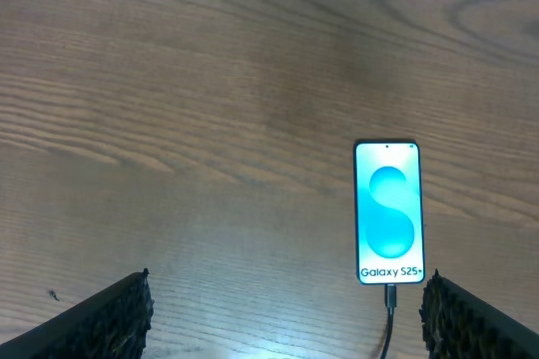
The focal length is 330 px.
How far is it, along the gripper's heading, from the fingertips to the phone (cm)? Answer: 23.9 cm
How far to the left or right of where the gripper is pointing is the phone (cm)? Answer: right: 11.0 cm
